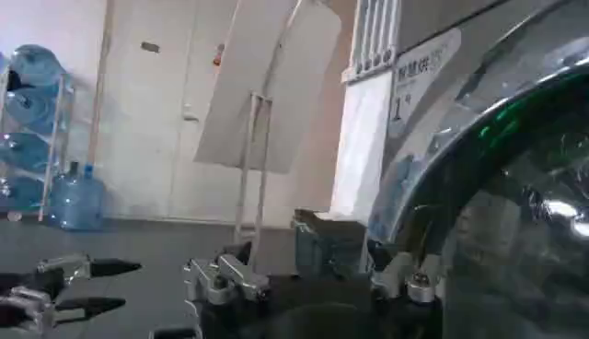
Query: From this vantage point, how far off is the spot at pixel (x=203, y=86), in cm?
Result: Depth: 168.4 cm.
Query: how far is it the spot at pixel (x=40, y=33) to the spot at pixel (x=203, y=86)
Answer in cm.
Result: Looks like 72.5 cm.
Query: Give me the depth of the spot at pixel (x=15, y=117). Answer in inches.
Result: It's 47.8 in away.
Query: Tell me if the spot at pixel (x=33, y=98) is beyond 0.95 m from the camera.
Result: yes
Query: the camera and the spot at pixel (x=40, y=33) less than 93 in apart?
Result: yes
